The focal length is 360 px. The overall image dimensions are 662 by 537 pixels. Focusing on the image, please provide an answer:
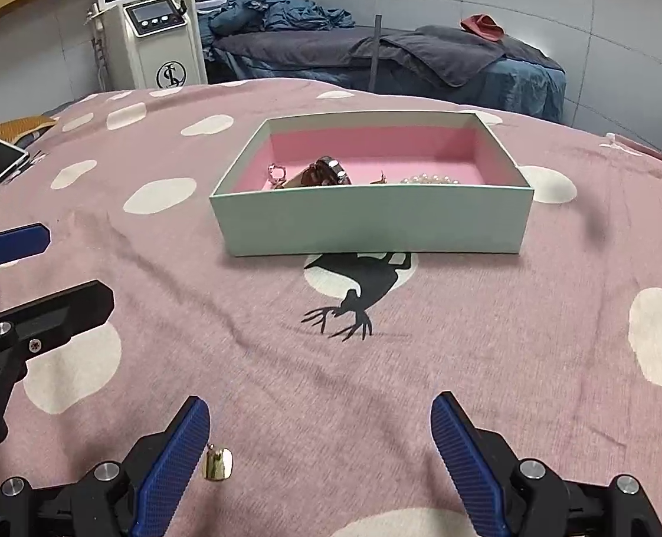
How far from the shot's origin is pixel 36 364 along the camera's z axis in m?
0.153

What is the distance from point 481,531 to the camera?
2.47 inches

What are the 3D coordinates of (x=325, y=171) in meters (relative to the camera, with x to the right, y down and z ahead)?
(-0.003, -0.071, 0.258)

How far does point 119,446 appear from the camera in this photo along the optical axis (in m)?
0.128

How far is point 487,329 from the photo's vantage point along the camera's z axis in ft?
0.561

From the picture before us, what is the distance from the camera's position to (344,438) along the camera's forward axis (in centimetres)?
13.4

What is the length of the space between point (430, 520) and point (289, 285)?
0.490 ft

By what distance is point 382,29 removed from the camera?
1.523 meters

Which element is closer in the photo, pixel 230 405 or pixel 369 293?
pixel 230 405

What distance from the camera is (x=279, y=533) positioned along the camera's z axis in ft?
0.336

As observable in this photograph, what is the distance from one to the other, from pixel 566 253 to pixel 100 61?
1.715 meters

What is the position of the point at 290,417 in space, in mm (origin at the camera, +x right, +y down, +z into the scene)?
(-17, 63, 144)

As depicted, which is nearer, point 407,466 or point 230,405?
point 407,466

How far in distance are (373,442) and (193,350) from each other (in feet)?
0.337

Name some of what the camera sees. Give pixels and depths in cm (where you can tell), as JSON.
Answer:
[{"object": "pale green box", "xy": [369, 221], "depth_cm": 21.5}, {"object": "watch", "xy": [322, 172], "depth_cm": 26.6}, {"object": "pearl bracelet", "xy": [431, 180]}]

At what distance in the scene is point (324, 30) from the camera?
1490 mm

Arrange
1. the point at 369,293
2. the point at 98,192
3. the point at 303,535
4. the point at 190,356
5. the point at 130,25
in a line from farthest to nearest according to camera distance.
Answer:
the point at 130,25, the point at 98,192, the point at 369,293, the point at 190,356, the point at 303,535

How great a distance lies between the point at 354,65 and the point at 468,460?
107.5cm
